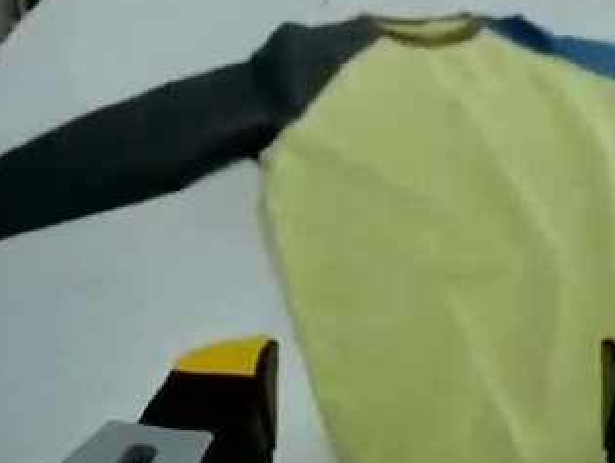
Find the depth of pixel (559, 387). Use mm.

About 163 mm

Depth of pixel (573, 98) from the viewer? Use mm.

About 318 mm

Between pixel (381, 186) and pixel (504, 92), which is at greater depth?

Pixel (504, 92)

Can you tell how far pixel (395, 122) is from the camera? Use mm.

About 293 mm

